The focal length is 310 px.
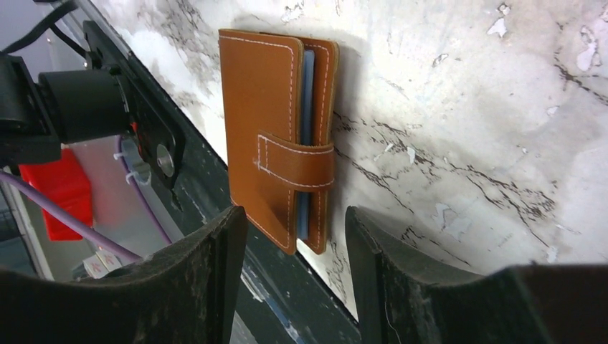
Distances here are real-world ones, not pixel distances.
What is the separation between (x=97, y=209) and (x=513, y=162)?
707 mm

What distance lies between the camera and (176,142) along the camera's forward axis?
0.834 ft

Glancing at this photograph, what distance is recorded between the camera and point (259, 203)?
169 mm

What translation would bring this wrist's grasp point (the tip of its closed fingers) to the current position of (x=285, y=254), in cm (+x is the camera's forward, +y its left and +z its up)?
(5.6, 0.8, -3.5)

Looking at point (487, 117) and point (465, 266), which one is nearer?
point (487, 117)

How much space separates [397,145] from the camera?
4.88 inches

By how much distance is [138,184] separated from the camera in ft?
1.229

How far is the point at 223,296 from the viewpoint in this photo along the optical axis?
4.11 inches

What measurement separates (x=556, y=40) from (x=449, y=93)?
0.030m

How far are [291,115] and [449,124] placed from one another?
0.197 ft

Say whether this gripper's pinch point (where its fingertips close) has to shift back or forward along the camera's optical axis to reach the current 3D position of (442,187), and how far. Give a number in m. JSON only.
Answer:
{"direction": "back", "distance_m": 0.033}

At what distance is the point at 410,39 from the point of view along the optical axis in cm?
10.8

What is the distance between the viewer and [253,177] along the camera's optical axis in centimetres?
16.6

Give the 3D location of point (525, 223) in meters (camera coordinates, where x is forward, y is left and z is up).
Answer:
(0.100, -0.072, -0.016)

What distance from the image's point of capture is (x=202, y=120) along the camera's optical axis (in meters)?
0.226

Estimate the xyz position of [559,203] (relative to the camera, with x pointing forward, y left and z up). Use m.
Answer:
(0.092, -0.076, -0.009)

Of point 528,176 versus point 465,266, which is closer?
point 528,176

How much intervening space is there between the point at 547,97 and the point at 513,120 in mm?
10

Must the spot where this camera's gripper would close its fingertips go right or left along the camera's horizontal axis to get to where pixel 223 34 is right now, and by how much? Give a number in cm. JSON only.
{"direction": "left", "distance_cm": 3.6}

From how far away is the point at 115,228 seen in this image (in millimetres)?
541

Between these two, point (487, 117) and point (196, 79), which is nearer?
point (487, 117)

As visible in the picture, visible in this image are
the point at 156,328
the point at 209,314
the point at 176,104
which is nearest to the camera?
the point at 156,328

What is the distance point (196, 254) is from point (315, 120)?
0.235 ft

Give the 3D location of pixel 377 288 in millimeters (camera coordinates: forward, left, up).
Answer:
(78, -18, -29)

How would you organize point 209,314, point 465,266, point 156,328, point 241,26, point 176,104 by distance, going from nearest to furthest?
point 156,328 → point 209,314 → point 465,266 → point 241,26 → point 176,104

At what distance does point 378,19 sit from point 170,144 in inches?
8.10

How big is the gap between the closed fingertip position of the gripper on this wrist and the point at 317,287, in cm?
6.8
